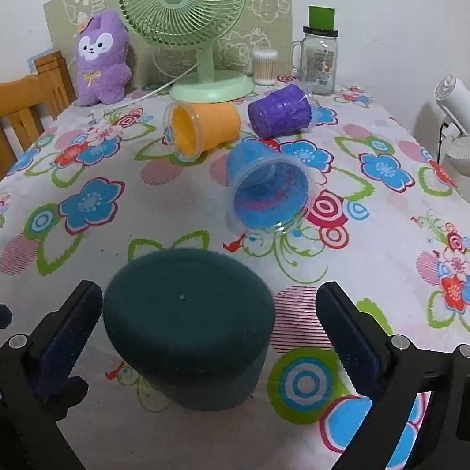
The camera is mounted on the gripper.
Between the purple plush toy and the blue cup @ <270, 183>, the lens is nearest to the blue cup.
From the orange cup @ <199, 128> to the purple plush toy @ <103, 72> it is 0.36 m.
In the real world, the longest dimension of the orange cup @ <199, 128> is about 0.09 m.
